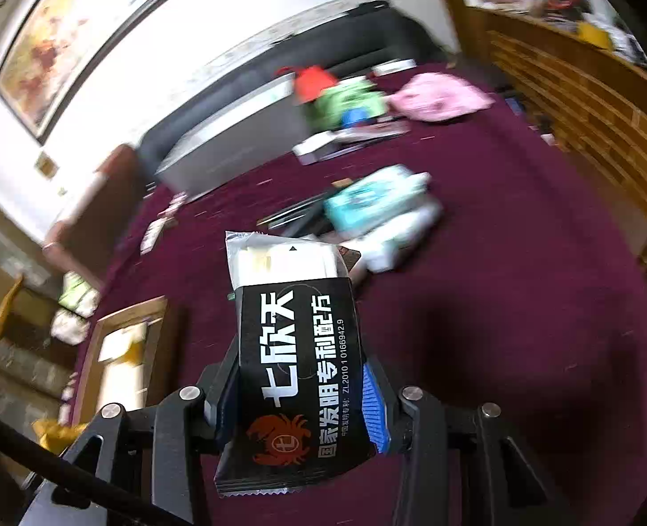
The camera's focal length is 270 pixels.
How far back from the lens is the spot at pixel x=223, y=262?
346 millimeters
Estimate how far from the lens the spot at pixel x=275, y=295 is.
107 millimeters
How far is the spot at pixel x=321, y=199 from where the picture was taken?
308 millimeters
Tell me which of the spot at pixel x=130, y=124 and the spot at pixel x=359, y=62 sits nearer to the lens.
the spot at pixel x=359, y=62
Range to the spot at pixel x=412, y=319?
208 millimeters
